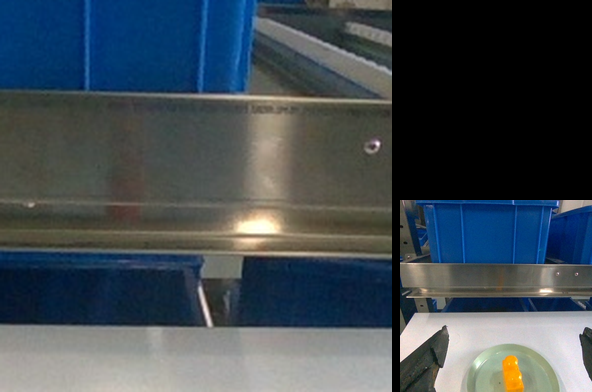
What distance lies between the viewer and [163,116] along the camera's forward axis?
47.5 cm

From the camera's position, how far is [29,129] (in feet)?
1.540

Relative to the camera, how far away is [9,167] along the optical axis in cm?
47.6

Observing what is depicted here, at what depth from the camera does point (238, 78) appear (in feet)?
1.640

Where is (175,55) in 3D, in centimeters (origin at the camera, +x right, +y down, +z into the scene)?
(-1.2, -8.0, 47.9)

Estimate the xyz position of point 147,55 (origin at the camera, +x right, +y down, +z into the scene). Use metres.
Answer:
(-0.029, -0.079, 0.477)

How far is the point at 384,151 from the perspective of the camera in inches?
19.72

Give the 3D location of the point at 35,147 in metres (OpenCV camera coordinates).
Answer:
(-0.093, -0.028, 0.474)

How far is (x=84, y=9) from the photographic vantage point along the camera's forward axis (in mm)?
463

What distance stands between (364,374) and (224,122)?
7.95 inches

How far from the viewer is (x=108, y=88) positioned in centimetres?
48.0

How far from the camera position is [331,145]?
19.48 inches

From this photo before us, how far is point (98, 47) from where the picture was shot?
472mm
